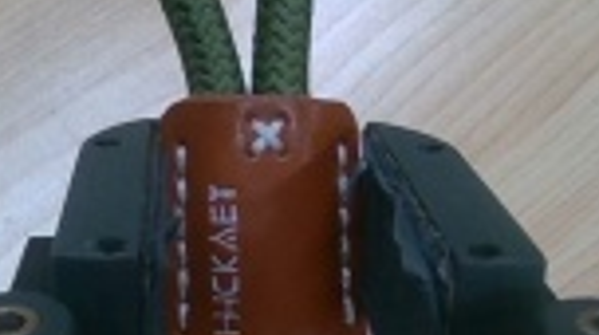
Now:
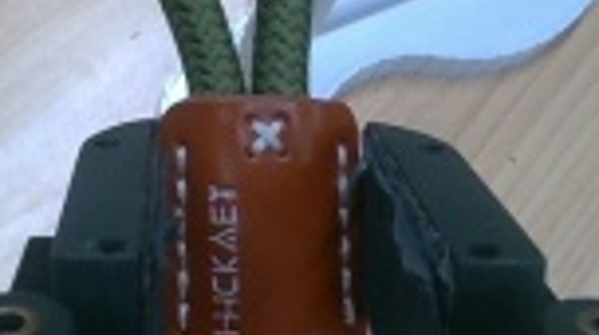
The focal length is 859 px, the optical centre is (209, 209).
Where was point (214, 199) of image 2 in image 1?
moved
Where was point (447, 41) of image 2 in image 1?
out of view
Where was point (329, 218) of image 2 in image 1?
moved
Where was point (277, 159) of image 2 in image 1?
moved
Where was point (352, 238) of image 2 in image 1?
moved
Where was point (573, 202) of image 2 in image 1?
out of view
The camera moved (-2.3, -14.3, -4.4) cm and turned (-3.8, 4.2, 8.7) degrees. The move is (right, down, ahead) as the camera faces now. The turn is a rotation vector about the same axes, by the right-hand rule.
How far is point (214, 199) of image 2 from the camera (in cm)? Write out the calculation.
Match in image 1: it moved, so can't triangulate
Estimated depth ≈ 10.4 cm
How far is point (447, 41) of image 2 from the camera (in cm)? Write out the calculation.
Match in image 1: out of view, so can't triangulate
Estimated depth ≈ 34.2 cm
